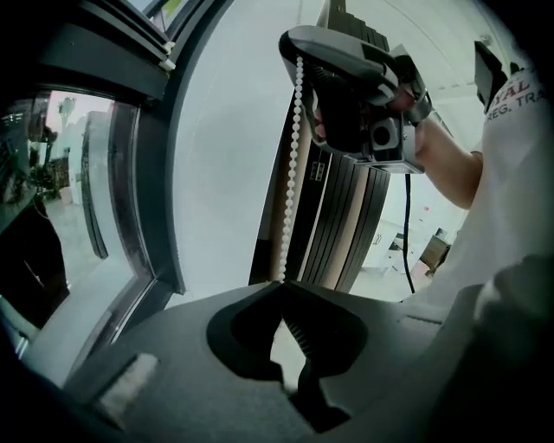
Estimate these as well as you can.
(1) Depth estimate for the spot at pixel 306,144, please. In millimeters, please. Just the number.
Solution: 306
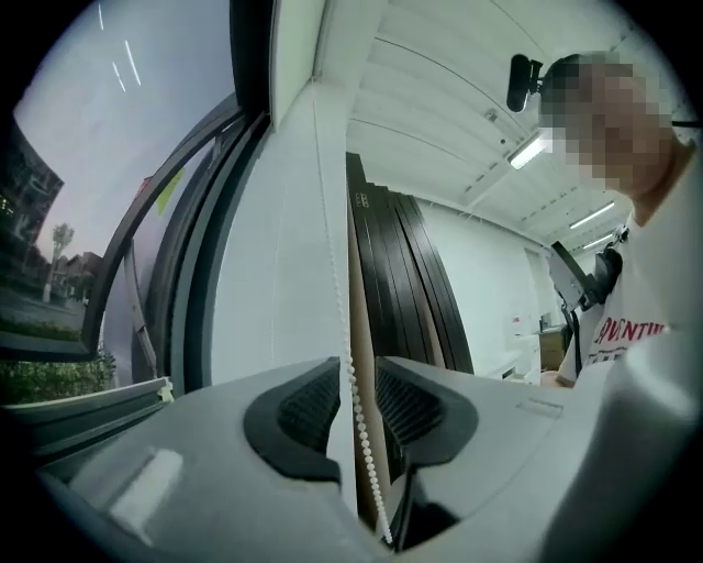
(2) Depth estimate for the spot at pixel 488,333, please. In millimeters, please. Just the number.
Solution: 1542
